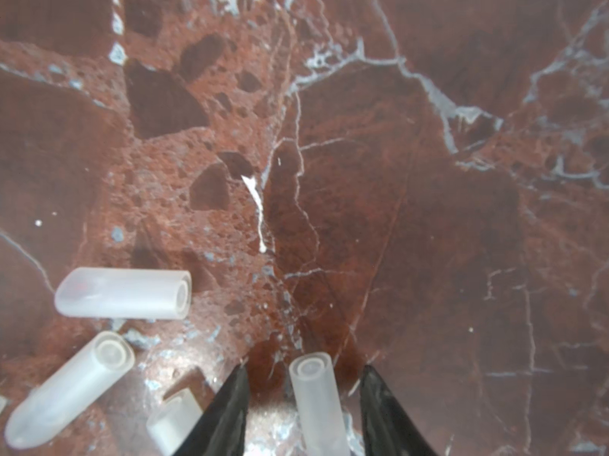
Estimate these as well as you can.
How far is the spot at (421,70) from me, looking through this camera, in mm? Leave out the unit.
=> 98
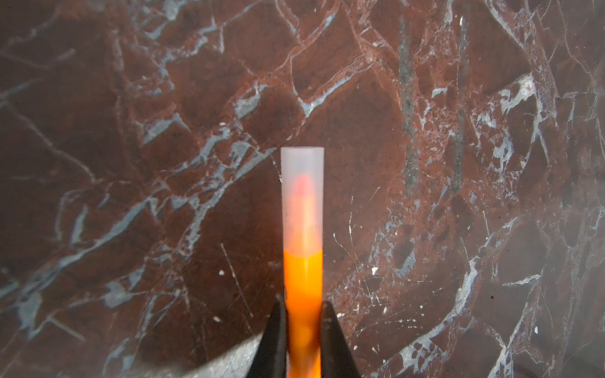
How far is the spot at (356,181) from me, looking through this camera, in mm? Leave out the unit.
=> 120
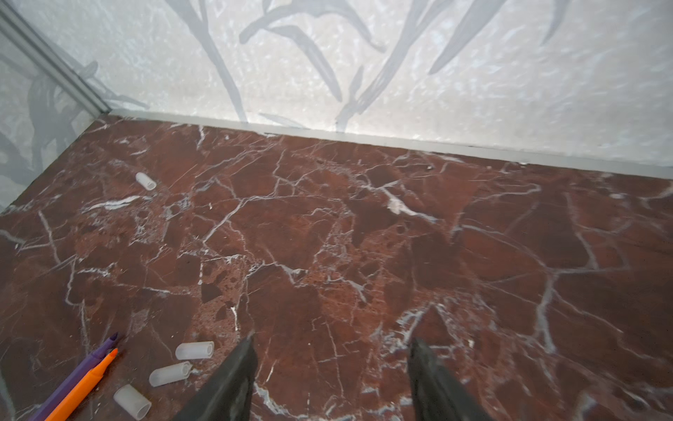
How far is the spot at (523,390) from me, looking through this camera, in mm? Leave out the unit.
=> 218
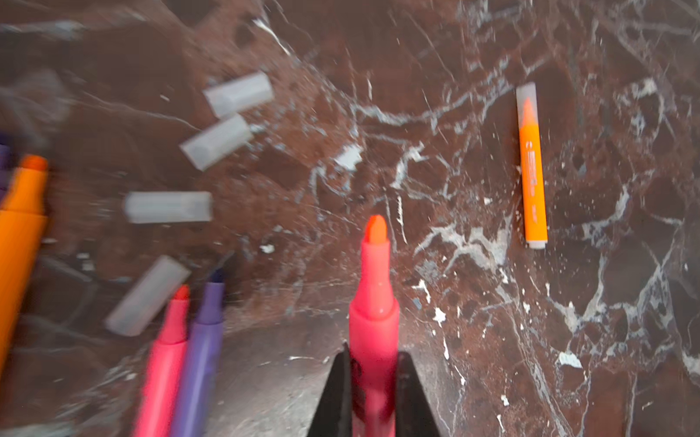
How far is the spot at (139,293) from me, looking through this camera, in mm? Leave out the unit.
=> 158
